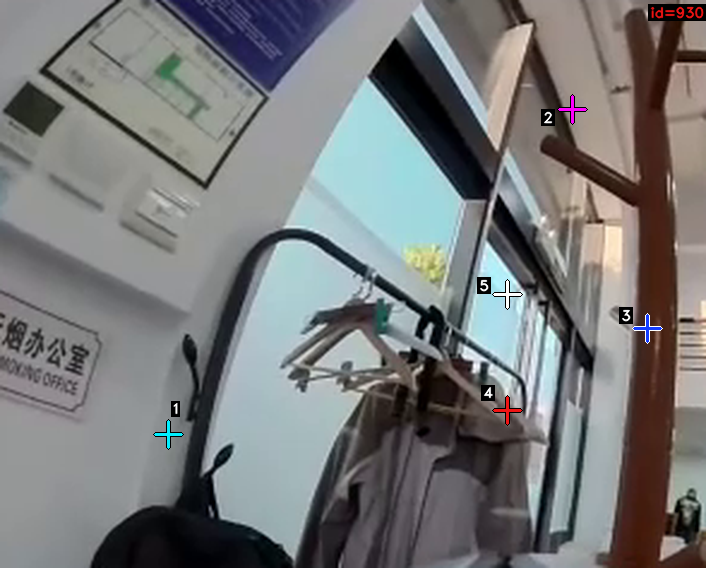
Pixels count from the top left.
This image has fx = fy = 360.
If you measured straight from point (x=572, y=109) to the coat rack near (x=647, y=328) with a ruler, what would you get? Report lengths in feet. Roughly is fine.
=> Around 13 ft.
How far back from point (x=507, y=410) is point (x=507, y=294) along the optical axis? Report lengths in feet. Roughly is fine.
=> About 4 ft.
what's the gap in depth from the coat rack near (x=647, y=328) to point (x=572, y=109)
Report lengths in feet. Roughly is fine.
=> Around 10 ft, I think.
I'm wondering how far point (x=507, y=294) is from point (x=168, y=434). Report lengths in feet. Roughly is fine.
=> 6 ft or so.
